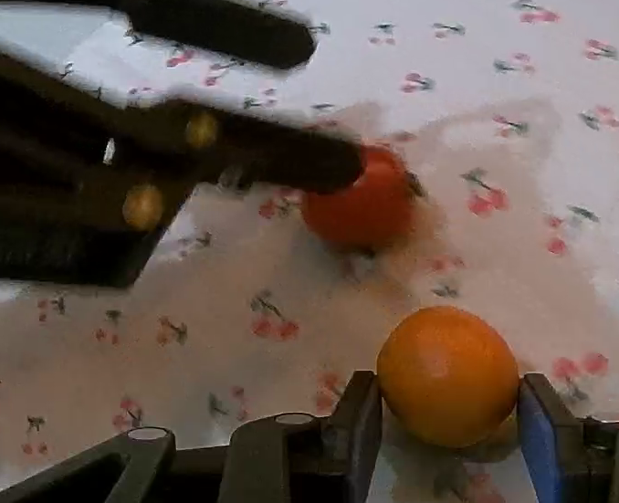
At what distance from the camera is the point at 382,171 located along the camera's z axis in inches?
7.51

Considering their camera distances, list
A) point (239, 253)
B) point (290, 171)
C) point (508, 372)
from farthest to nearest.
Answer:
point (239, 253)
point (290, 171)
point (508, 372)

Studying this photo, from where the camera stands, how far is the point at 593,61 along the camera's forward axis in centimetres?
21.8

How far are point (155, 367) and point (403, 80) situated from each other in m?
0.133

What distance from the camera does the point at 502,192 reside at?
0.669 ft

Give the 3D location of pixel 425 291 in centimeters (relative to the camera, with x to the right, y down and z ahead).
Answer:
(3.4, 1.2, 19.6)

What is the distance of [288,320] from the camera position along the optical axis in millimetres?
205

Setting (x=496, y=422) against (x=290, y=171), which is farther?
(x=290, y=171)

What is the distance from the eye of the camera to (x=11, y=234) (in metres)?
0.101

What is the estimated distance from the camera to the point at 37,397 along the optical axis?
0.718 ft

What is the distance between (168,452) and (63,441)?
137 mm

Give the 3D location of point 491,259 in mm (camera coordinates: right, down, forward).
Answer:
(53, 3, 194)

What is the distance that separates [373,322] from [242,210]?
0.066 meters

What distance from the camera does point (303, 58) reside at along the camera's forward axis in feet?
0.597

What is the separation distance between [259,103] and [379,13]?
0.063 m

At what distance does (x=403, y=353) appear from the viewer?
5.32 inches

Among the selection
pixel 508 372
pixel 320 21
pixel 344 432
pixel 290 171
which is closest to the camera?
pixel 344 432

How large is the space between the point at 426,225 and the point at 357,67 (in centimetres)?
8.0

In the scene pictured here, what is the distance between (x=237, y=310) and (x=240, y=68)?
0.366ft

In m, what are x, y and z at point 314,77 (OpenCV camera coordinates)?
(0.001, -0.067, 0.258)

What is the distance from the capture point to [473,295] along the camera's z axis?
18.9 centimetres

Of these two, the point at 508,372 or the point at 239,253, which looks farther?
the point at 239,253

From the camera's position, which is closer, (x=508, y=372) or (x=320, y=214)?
(x=508, y=372)
